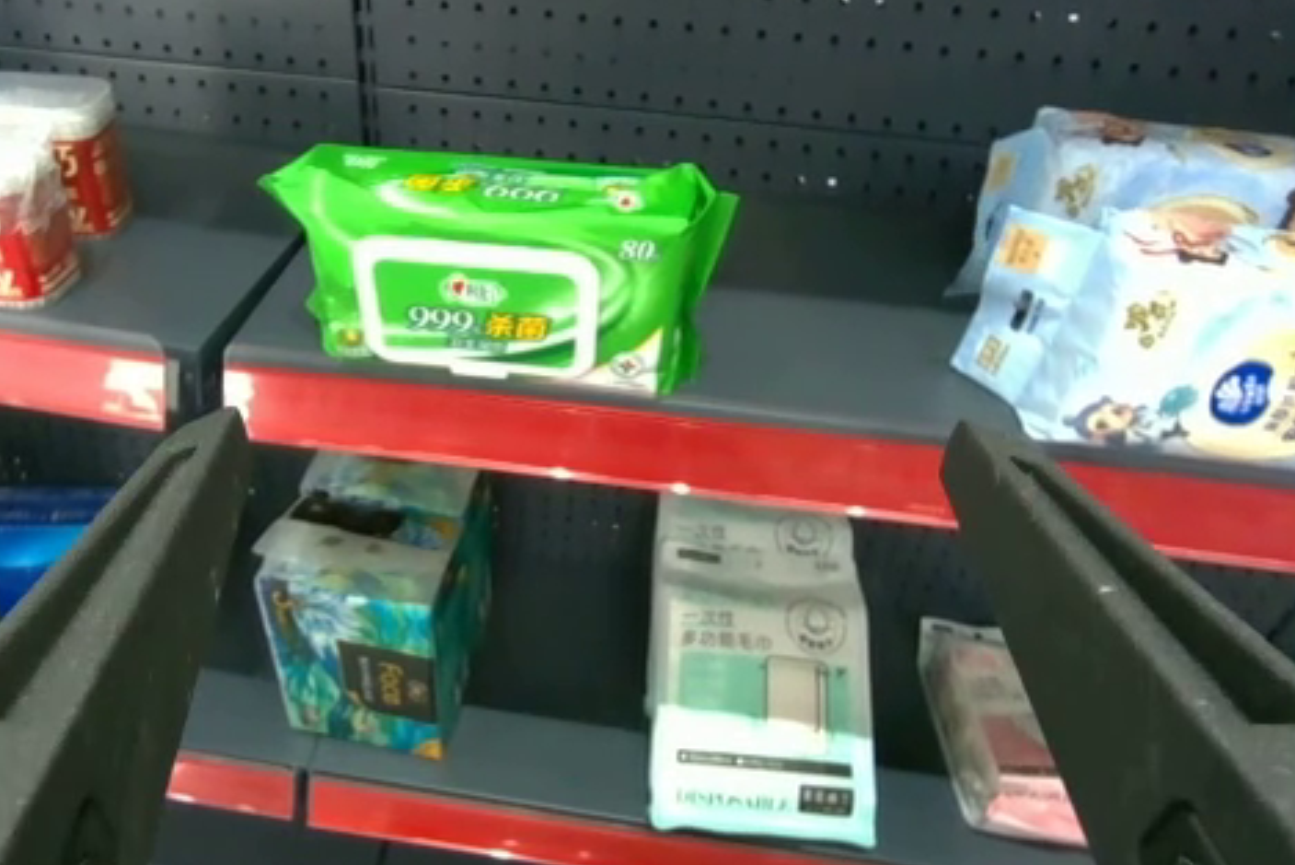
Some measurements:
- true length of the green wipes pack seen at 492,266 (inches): 7.4
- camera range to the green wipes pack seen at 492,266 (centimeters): 41.1
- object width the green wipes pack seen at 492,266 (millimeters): 105
